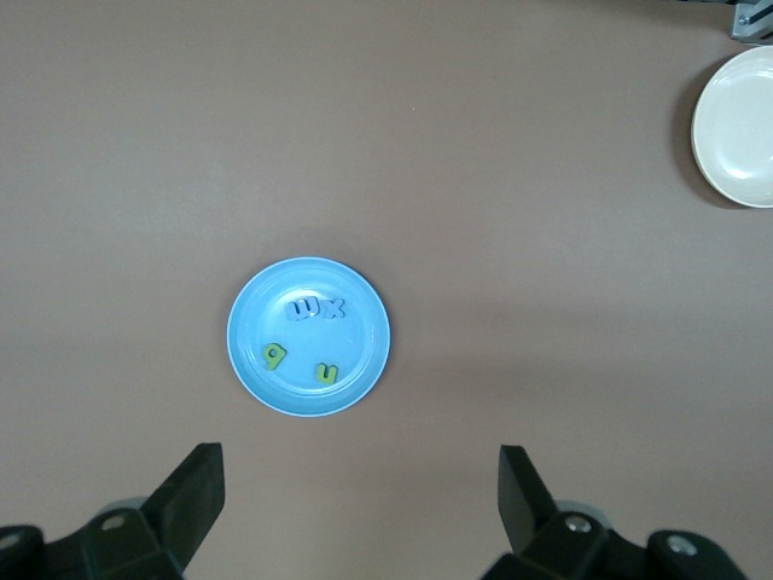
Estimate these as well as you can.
1. Hey, how wide's the blue plate @ 307,320?
Roughly 19.9 cm
2. If I'm looking through this camera, how far away is the blue plate @ 307,320?
Roughly 59.3 cm
